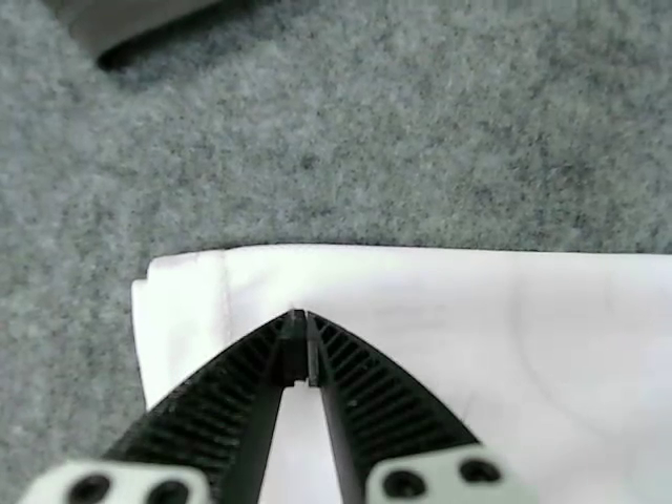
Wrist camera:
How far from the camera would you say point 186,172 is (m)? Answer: 0.130 m
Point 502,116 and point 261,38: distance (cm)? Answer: 6.8 cm
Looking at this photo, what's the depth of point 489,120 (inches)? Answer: 5.1 in
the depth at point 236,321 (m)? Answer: 0.128 m
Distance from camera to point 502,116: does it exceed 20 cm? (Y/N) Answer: N
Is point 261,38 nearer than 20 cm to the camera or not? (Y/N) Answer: Y
